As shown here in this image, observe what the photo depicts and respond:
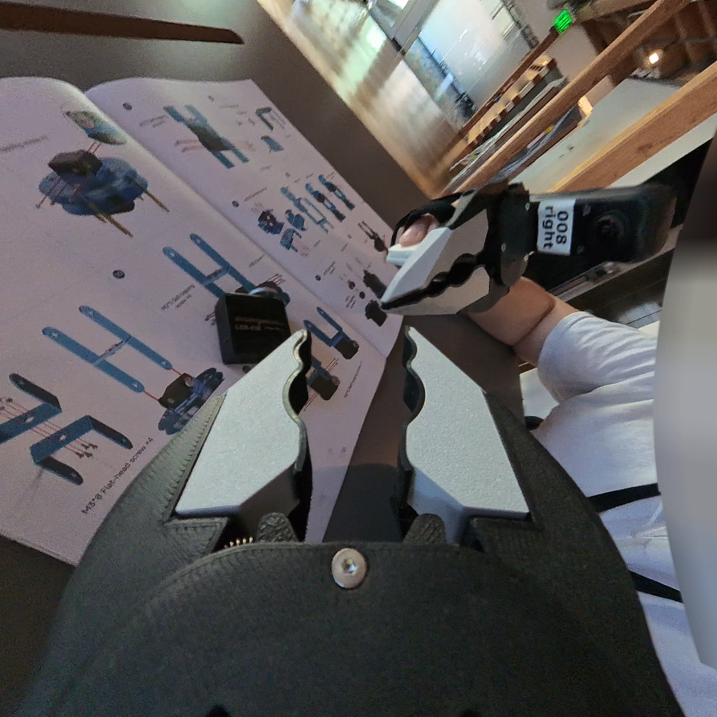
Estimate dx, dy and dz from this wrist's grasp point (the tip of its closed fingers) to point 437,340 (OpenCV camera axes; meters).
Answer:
(0.095, -0.008, 0.206)

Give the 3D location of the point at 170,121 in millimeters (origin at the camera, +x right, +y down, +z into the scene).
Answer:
(-146, -184, 233)

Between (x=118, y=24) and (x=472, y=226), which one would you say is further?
(x=118, y=24)

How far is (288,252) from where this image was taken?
255mm

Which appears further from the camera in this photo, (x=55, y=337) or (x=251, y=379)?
(x=55, y=337)

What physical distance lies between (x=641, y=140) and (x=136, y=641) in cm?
270.0

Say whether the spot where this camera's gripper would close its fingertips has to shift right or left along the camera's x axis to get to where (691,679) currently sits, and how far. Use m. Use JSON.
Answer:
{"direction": "right", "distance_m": 0.241}

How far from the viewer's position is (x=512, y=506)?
63mm

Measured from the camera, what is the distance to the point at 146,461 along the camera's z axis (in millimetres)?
137

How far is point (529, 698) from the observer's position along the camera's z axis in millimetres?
38

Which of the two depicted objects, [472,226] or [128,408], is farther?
[472,226]

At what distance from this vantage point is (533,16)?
4955 mm

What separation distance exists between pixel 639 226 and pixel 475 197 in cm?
9.8

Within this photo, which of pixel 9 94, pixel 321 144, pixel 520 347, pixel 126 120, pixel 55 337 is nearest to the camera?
pixel 55 337

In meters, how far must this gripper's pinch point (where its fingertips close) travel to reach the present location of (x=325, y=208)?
0.230

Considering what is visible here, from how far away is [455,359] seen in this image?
1.202ft

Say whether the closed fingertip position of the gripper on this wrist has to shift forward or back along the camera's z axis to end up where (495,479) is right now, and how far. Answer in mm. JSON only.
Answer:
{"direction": "back", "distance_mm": 85}

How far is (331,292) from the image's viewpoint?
269 millimetres

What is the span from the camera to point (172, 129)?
231 mm

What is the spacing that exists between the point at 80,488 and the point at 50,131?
0.653 ft

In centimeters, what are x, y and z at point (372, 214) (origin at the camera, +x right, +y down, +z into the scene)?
(1.8, -18.7, 38.9)

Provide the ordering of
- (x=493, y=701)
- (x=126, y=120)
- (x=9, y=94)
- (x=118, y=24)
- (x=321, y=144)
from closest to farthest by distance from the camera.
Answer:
(x=493, y=701) → (x=9, y=94) → (x=126, y=120) → (x=118, y=24) → (x=321, y=144)

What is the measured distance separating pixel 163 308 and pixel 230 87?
0.929 feet

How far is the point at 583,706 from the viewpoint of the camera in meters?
0.037

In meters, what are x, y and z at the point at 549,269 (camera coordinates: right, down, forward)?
(2.699, -1.261, 4.259)

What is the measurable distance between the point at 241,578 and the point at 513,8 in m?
7.912

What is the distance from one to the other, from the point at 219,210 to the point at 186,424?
6.41 inches
